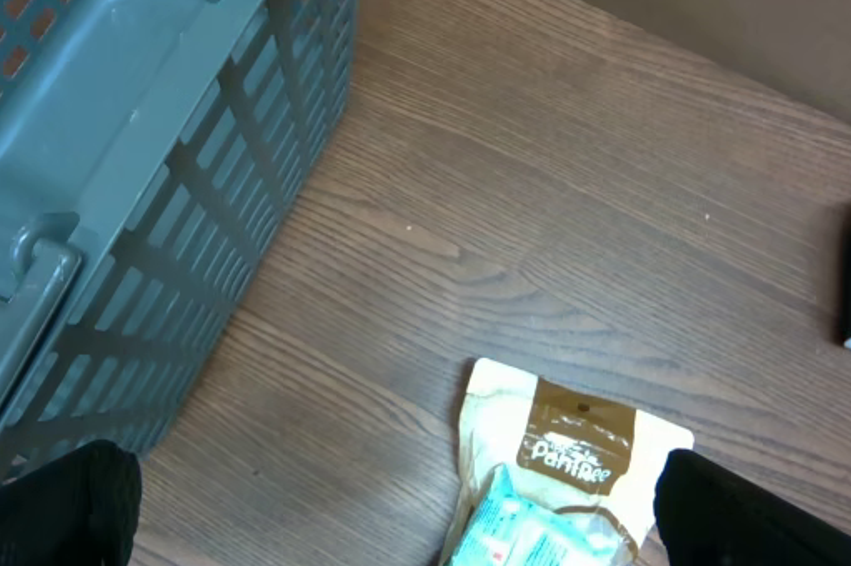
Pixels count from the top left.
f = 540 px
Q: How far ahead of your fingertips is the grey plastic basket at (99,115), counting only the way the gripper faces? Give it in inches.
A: 14.6 in
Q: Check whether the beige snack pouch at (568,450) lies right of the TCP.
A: yes
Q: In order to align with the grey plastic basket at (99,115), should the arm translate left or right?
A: left
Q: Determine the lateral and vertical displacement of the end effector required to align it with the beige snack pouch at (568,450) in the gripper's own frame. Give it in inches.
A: right by 4.6 in / down by 7.2 in
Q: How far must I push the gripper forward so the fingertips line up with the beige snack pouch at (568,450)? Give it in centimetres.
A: 20.0 cm
